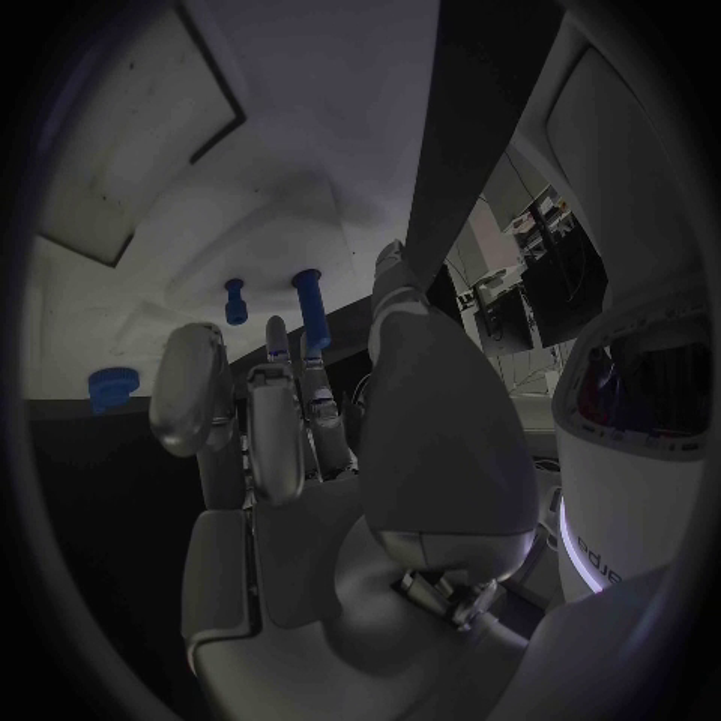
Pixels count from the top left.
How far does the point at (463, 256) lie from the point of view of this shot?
1301 millimetres
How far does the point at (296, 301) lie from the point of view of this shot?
172 millimetres
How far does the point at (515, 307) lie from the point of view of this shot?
1125 millimetres
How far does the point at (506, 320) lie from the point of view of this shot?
1233 millimetres
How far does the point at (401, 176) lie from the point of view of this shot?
95 millimetres
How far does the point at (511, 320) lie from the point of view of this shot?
1189 millimetres
